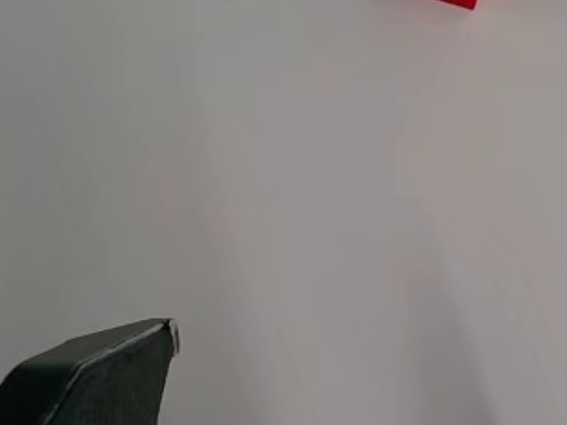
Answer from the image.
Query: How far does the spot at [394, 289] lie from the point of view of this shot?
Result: 163 mm
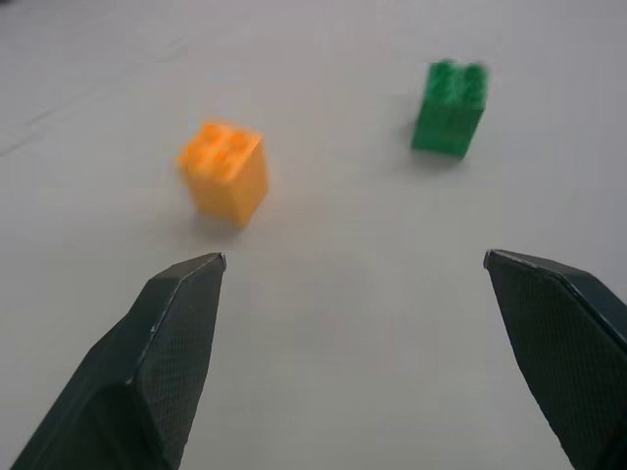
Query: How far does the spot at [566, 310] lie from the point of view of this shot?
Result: 69 mm
